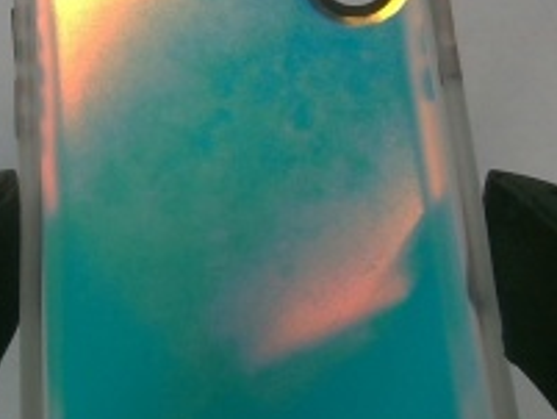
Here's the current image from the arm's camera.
est. distance point 375,109 to the phone case at 242,198	2.3 centimetres.
est. distance point 76,400 to point 497,187	6.6 centimetres.
est. distance point 547,156 to point 120,34	14.5 centimetres.
est. distance point 494,298 to point 347,148	3.0 centimetres.
distant one of the phone case at 242,198, point 547,156	Point 547,156.
camera depth of point 120,34	8.7 centimetres.
point 347,148 camera range	8.9 centimetres.
